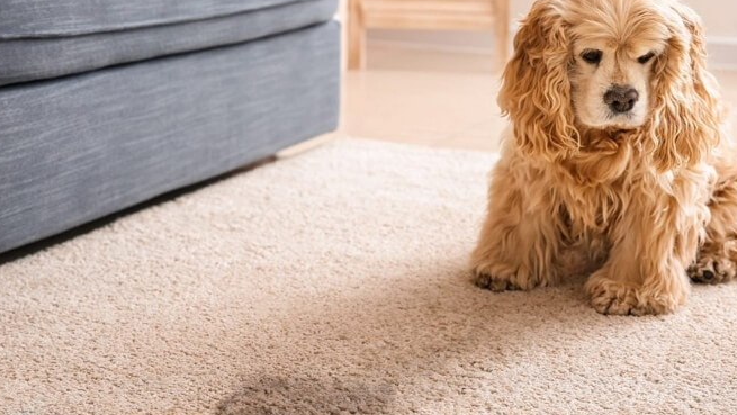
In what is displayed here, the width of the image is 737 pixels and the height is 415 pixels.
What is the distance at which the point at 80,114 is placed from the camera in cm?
205

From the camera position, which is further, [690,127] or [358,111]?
[358,111]

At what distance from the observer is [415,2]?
457 centimetres

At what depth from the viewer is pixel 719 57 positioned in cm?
450

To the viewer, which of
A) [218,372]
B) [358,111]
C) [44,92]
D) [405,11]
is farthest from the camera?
[405,11]

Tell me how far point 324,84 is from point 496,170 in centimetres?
101

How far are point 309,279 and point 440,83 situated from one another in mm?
2346

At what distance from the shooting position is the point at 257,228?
2227 millimetres

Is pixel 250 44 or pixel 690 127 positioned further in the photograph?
pixel 250 44

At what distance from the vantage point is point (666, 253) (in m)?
1.79

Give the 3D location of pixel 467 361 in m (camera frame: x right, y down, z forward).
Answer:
(0.15, 0.24, 1.58)

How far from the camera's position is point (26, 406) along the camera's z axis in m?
1.42

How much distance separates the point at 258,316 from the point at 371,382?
0.33 metres

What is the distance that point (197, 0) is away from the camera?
2.27 meters

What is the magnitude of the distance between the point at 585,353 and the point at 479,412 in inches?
11.0

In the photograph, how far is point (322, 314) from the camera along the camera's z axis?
1764 mm

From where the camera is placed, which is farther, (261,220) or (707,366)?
(261,220)

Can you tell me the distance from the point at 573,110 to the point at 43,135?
99 centimetres

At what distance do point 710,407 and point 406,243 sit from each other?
2.80 ft

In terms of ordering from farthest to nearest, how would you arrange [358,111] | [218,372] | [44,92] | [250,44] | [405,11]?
[405,11], [358,111], [250,44], [44,92], [218,372]

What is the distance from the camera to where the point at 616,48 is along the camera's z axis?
5.40 feet

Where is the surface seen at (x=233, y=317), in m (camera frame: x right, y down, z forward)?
(-0.23, 0.19, 1.75)

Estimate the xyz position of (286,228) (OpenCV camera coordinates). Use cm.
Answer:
(-18, 5, 223)
